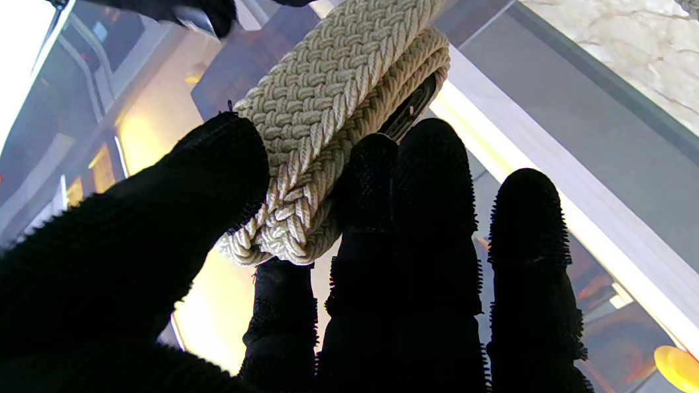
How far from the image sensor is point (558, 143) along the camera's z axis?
36.9 cm

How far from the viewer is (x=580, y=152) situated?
35.8 cm

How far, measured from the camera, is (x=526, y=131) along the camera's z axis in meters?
0.386

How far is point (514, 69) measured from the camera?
1.335 ft

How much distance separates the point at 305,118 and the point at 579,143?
1.175 feet

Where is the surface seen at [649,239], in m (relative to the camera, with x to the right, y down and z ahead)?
(0.274, 0.039, 0.318)

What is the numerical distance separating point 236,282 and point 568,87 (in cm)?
47.9

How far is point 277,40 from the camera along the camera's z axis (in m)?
0.574

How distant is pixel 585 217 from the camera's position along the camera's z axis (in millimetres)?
343

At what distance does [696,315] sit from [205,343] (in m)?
0.558

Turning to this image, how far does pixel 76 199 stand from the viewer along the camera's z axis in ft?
2.546

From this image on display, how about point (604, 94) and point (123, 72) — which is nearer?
point (604, 94)

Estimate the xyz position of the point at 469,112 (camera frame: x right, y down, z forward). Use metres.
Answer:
(0.139, -0.097, 0.417)

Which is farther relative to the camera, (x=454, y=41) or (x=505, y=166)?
(x=454, y=41)

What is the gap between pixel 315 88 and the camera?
0.341ft

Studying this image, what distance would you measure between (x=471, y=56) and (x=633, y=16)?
0.592 ft

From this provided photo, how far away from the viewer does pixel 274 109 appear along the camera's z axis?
10.6 cm

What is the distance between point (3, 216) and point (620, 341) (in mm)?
1305

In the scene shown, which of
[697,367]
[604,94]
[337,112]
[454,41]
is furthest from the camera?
[454,41]

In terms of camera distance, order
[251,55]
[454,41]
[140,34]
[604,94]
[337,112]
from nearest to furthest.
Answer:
[337,112]
[604,94]
[454,41]
[251,55]
[140,34]

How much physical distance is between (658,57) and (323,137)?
323mm

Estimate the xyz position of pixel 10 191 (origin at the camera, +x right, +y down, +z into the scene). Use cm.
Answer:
(-88.0, -1.3, 95.7)

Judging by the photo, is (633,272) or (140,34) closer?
(633,272)
